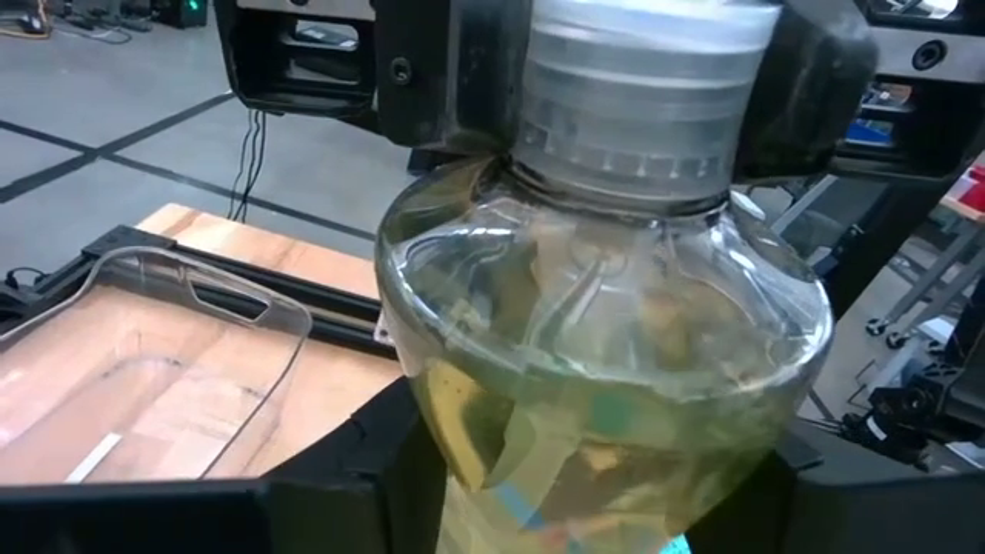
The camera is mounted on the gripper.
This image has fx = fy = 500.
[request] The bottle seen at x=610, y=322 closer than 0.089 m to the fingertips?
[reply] yes
